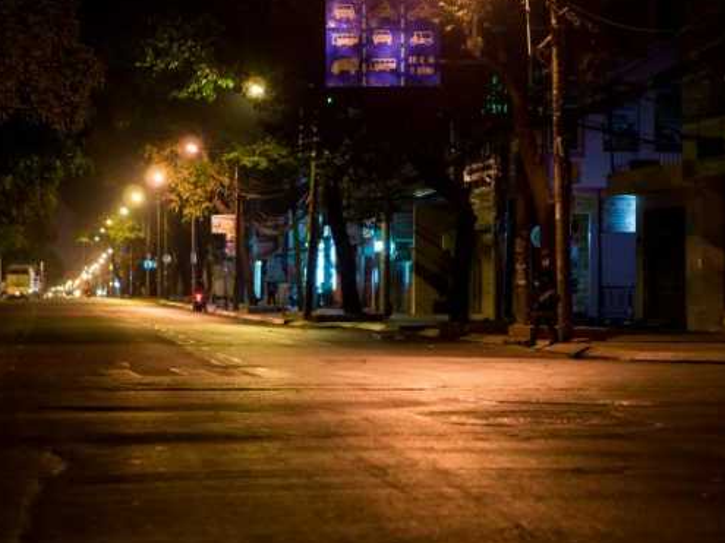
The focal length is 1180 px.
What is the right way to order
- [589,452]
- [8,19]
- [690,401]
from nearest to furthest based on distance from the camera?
[589,452] → [690,401] → [8,19]

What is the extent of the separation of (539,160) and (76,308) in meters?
39.7

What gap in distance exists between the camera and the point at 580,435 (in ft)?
36.7

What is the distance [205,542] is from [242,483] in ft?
5.95

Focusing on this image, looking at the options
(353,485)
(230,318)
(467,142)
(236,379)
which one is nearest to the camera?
(353,485)

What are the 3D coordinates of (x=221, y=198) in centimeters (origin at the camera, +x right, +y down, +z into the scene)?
(-735, -383, 6140)

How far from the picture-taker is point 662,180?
1314 inches

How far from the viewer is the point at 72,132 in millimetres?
32520

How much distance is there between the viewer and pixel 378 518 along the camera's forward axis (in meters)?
7.48

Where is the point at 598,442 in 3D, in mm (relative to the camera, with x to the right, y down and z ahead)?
(2115, 1539, 10723)

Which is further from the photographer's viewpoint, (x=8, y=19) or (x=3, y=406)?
(x=8, y=19)

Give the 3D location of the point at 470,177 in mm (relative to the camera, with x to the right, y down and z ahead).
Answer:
(4132, -3581, 45247)

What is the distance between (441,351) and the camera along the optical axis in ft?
80.0

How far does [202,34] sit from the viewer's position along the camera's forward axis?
32.9 metres

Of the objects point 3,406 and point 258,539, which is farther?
point 3,406

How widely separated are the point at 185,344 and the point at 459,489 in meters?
18.7

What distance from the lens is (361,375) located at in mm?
17598

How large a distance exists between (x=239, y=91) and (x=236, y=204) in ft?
51.8

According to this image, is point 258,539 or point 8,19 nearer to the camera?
point 258,539

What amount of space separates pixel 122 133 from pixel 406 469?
47779 mm

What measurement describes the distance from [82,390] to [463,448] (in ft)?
22.7

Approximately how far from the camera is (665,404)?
13.8 m

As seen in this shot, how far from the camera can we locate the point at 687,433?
11340 mm
